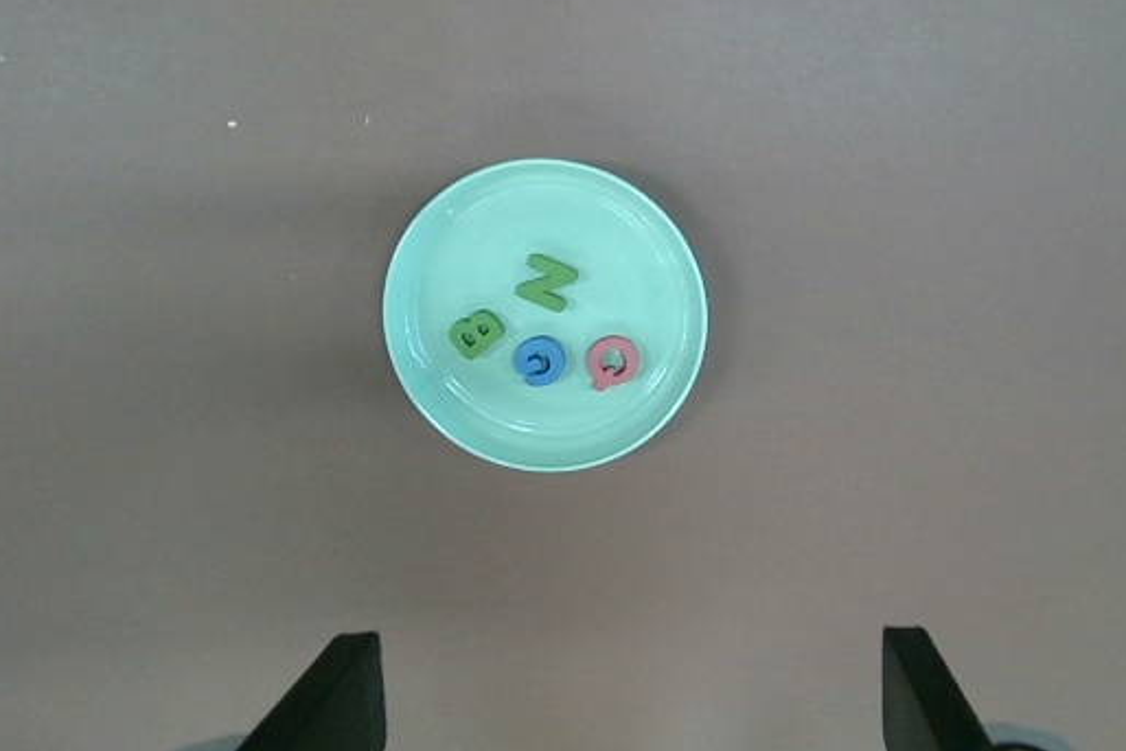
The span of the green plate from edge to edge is 19.8 cm.
